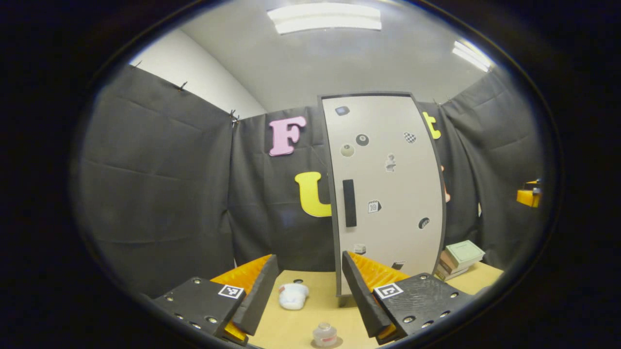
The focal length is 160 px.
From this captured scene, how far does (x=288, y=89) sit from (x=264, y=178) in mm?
2279

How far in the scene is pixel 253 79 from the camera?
6.829ft

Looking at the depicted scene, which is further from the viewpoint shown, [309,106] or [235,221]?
[309,106]

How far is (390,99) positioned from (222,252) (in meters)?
1.375

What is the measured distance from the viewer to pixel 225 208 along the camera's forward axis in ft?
3.343

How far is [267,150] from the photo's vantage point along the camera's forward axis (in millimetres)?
1148

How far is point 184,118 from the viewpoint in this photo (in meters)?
0.750

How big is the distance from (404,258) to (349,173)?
0.361m

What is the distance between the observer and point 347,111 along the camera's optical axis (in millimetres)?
505

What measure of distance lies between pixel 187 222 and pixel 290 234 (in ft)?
2.209

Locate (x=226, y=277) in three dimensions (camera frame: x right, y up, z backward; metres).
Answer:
(-0.066, -0.091, -0.085)

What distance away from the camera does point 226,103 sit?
1.746 meters

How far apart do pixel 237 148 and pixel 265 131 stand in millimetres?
285

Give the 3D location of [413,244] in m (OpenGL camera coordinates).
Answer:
(0.317, -0.233, -0.355)

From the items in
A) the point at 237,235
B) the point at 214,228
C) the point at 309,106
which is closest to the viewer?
the point at 214,228

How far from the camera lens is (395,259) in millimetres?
358

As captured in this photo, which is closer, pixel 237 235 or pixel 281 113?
pixel 237 235

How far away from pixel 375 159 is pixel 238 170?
1.023 meters

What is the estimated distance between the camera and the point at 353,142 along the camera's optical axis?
1.531 feet

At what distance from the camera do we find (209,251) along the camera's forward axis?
0.742 m

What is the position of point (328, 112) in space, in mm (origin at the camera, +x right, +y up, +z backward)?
(70, 271, -524)

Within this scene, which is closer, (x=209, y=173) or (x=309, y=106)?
(x=209, y=173)

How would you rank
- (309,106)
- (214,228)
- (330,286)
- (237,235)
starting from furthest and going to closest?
1. (309,106)
2. (237,235)
3. (214,228)
4. (330,286)
